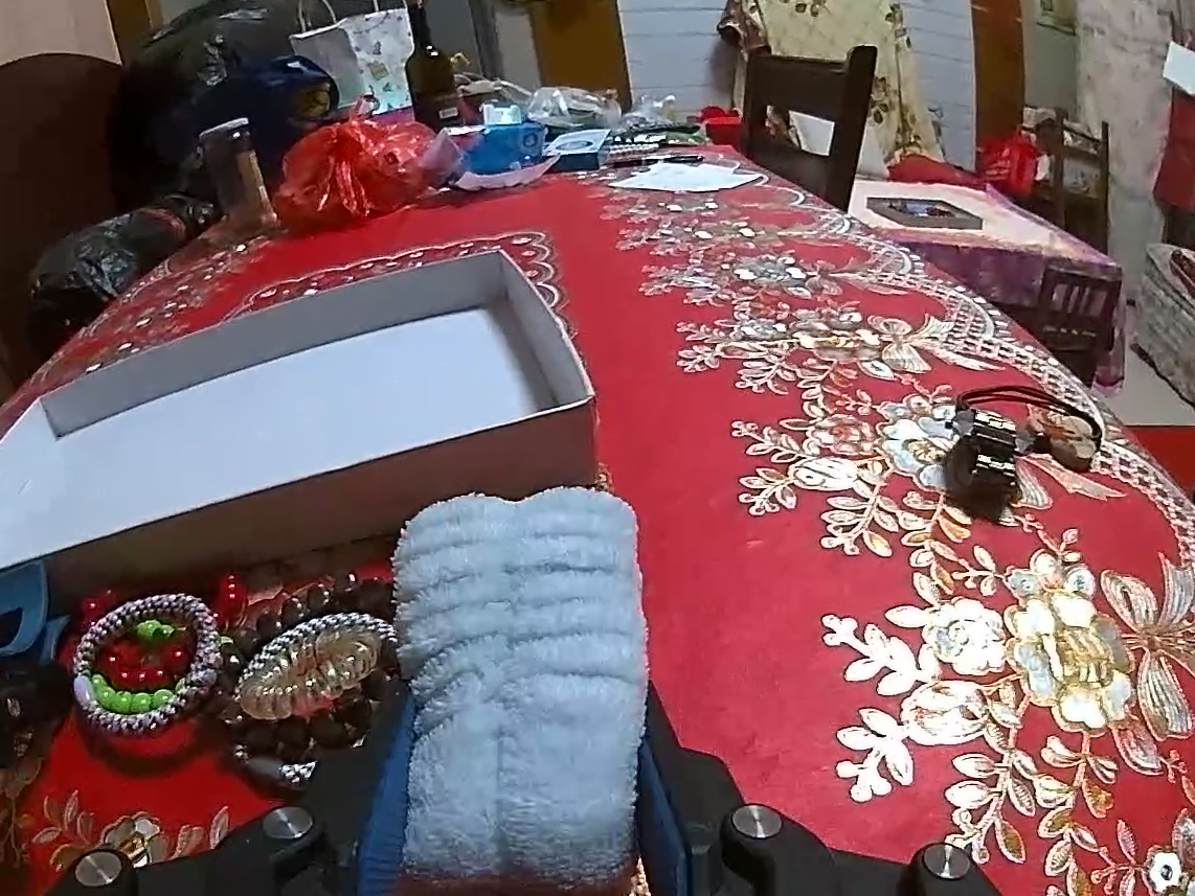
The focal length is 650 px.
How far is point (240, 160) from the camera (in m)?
0.739
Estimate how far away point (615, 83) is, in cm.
220.1
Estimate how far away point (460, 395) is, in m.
0.295
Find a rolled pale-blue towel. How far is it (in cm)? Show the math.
Position in the image: (518, 684)
Opposite edges: (410, 700), (645, 700)
Size in pixels = 645 - 410 = 235 px
Physical size ~ 4.0 cm
Distance from the camera = focal length * physical size / size in pixels = 650 * 4.0 / 235 = 11.1 cm
